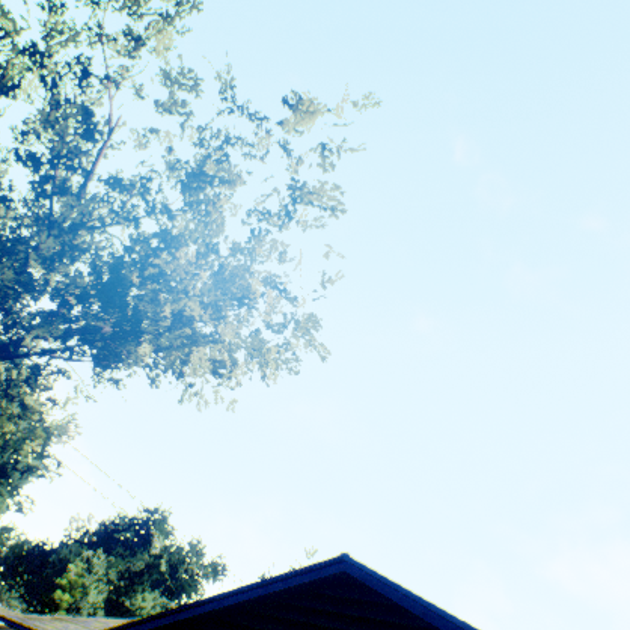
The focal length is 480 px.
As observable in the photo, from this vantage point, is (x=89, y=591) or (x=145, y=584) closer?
(x=89, y=591)

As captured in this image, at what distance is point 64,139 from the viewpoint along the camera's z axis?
38.9 ft

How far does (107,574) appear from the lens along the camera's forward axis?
69.7 m

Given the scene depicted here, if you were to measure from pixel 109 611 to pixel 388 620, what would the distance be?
261 ft

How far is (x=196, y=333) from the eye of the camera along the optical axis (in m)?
14.5

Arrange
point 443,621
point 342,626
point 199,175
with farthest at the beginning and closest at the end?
point 199,175
point 342,626
point 443,621

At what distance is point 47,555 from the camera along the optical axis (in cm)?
7207

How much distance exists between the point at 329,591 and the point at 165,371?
1284 centimetres

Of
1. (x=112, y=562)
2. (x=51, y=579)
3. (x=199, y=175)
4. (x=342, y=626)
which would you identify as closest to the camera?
(x=342, y=626)

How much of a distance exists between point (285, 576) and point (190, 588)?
3082 inches

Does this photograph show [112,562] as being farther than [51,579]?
Yes

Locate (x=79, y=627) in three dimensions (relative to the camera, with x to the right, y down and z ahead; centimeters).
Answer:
(-598, 783, 1155)

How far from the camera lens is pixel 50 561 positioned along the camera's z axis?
6922 cm

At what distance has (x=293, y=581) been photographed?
25.3 feet

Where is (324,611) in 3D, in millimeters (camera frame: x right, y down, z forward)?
(90, 4642, 7629)

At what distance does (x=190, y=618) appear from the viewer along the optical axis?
27.5 feet

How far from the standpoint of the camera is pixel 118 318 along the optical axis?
1469 centimetres

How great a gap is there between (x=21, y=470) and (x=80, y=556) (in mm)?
15875

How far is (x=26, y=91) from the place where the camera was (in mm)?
10103

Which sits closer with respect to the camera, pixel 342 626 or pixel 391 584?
pixel 391 584

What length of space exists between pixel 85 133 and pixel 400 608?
1260cm

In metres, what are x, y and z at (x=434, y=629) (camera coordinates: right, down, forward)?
(1.52, 4.15, 6.58)

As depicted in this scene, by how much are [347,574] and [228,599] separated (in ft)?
7.25
